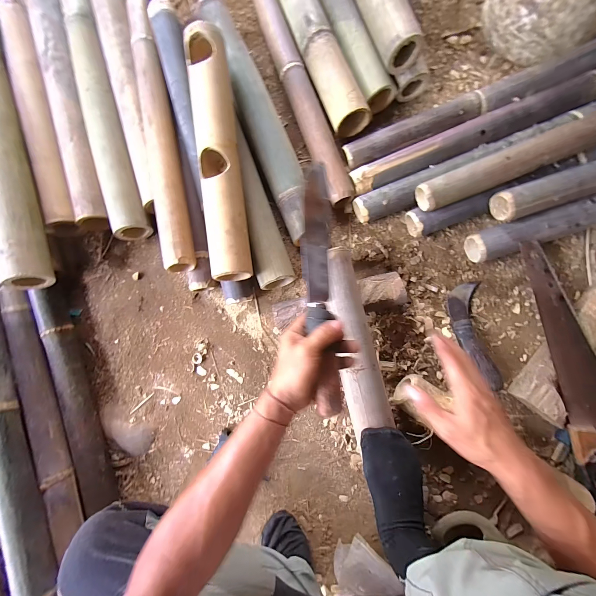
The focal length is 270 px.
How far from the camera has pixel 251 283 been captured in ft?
2.02

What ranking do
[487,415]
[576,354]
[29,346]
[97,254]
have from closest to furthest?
[487,415], [576,354], [29,346], [97,254]

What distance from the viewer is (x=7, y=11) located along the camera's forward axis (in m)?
0.64

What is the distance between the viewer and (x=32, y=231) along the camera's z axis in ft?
1.85

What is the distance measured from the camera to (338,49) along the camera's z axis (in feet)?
1.90

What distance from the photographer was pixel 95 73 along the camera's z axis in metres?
0.62

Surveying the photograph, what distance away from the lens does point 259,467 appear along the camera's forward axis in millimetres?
298

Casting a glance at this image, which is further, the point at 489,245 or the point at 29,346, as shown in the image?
the point at 29,346

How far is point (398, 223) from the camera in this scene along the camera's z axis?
1.963ft

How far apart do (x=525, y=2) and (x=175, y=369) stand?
3.379ft

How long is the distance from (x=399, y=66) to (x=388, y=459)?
0.75 m

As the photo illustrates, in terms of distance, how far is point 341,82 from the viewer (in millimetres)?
555

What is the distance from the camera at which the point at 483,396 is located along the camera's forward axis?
30.8 centimetres

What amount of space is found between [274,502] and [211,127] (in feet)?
2.53

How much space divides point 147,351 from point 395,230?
0.64m

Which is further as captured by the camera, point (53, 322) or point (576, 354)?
point (53, 322)

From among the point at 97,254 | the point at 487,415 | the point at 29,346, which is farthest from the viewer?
the point at 97,254

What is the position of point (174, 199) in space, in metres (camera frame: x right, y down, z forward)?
(-0.246, -0.196, 0.536)

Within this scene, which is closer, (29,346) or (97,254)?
(29,346)

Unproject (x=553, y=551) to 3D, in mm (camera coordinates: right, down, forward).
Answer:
(247, 246, 261)

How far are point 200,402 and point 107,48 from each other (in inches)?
33.26

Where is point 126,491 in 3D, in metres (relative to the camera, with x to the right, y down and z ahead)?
(-0.395, 0.445, 0.619)

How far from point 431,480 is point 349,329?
374 millimetres
